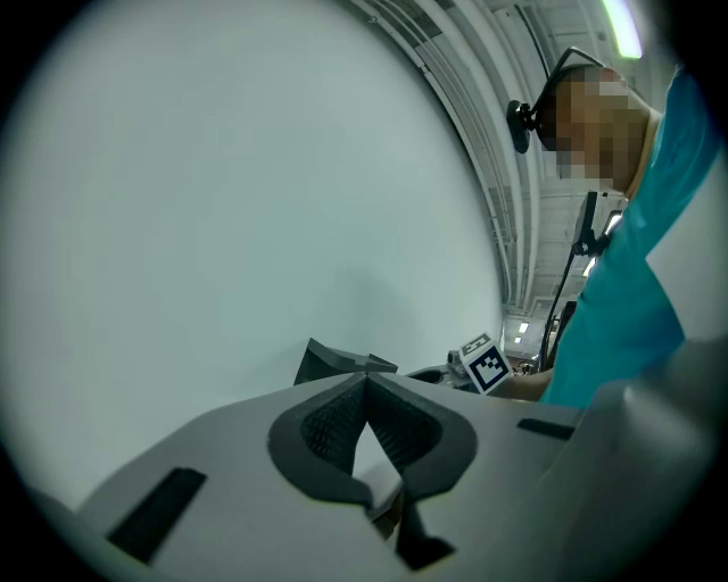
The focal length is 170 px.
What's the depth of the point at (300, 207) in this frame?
27.3 cm
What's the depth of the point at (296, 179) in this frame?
26.1 cm
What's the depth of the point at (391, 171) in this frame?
43.7 cm
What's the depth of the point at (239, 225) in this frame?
20.9 cm
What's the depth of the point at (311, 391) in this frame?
7.7 cm
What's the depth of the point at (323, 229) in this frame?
30.7 cm
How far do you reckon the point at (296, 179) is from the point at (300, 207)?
5.4 cm
